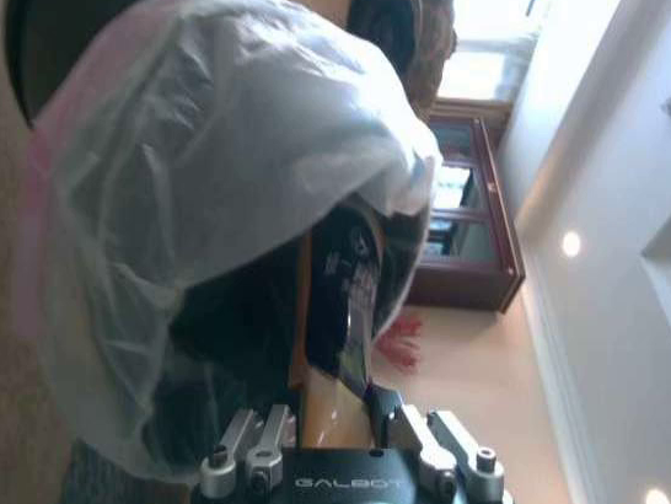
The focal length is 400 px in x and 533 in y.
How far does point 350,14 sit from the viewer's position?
1168 mm

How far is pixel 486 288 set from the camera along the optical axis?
10.346 ft

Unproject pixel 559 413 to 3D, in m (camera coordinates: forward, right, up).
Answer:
(2.782, 1.540, -0.837)

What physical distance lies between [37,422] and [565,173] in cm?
380.1

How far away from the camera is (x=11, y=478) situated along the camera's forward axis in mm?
508

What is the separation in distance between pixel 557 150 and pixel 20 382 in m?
3.743

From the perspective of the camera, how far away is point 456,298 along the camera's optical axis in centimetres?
317.8

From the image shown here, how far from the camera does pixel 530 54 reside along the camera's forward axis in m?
3.964

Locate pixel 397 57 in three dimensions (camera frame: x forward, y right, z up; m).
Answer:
(1.202, 0.181, 0.430)

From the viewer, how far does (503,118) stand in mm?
4152

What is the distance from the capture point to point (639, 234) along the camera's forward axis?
2745 millimetres

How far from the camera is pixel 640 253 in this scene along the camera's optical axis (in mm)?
2709

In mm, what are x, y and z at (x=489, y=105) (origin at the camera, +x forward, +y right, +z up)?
(4120, 1541, 1104)

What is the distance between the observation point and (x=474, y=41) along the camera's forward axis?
3885 millimetres
